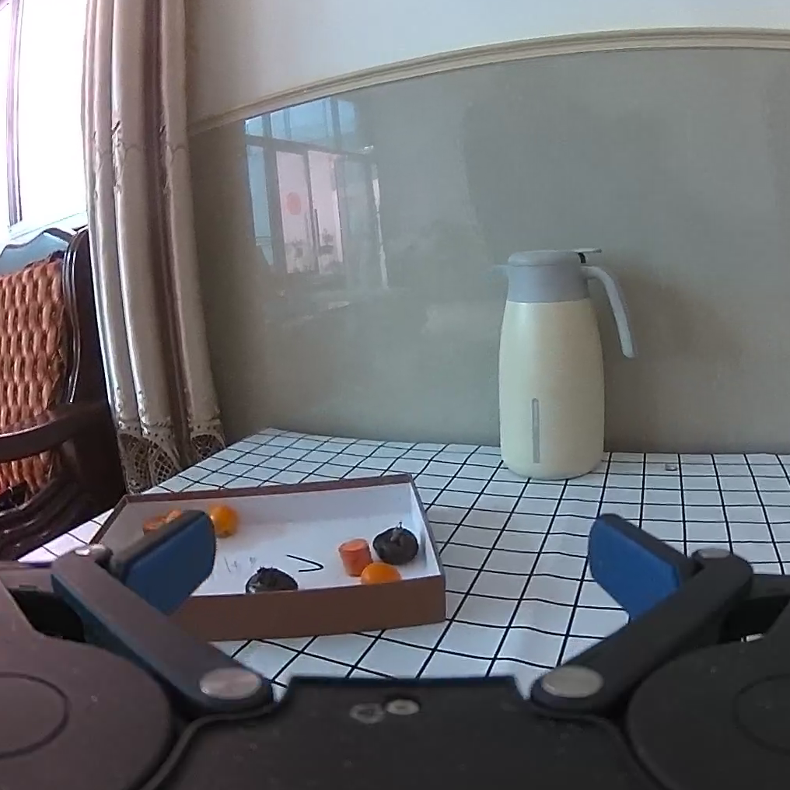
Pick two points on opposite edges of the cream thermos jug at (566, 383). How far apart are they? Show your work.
Real size: about 26.5 cm
Edges: (566, 251), (566, 478)
Apparent size = 478 - 251 = 227 px
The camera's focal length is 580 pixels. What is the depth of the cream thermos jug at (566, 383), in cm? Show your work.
Depth = focal length * real size / apparent size = 580 * 26.5 / 227 = 67.7 cm
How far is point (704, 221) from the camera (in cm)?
64.3
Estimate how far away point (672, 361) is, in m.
0.697
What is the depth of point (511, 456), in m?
0.698
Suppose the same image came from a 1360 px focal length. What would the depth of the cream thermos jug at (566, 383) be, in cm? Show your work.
Depth = focal length * real size / apparent size = 1360 * 26.5 / 227 = 158.8 cm
